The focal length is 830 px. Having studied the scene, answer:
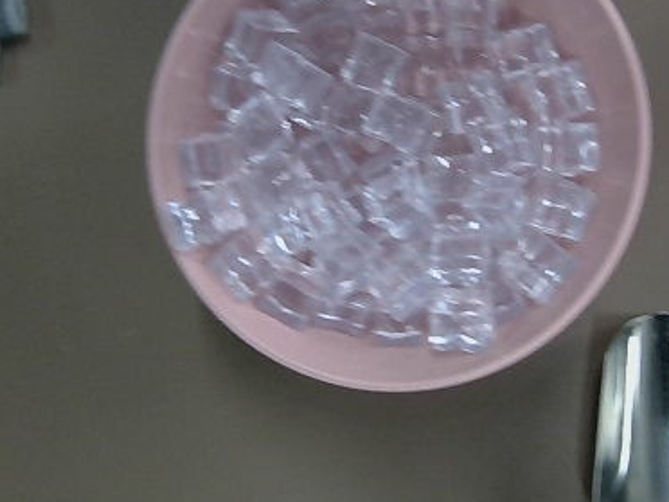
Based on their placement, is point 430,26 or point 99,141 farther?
point 99,141

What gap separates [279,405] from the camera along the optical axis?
1.464 feet

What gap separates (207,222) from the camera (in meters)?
0.353

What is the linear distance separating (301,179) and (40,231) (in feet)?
0.543

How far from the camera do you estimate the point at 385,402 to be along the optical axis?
437 mm

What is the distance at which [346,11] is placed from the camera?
36.8cm

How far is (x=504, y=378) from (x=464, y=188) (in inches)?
4.55

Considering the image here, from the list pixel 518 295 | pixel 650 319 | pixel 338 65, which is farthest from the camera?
pixel 650 319

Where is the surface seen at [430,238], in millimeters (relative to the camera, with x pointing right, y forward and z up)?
(42, 365, 6)

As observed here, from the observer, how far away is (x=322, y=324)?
14.61 inches

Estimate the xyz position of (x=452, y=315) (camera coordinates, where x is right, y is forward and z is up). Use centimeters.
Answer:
(5.0, 35.4, -2.8)

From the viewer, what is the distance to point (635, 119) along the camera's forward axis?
31.6cm

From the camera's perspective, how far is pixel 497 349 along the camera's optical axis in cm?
33.9

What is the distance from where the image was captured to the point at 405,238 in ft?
1.201

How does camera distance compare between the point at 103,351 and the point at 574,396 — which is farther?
the point at 103,351

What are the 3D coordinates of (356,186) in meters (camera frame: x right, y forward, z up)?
(0.010, 0.372, 0.029)

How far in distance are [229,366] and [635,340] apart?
0.689 feet

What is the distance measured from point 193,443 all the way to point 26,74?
0.211 m

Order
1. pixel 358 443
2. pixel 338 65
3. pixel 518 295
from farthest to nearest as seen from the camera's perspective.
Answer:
pixel 358 443
pixel 338 65
pixel 518 295

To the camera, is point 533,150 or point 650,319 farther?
point 650,319

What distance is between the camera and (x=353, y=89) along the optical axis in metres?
0.377

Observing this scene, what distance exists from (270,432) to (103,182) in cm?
15.7

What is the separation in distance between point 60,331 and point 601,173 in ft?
0.958
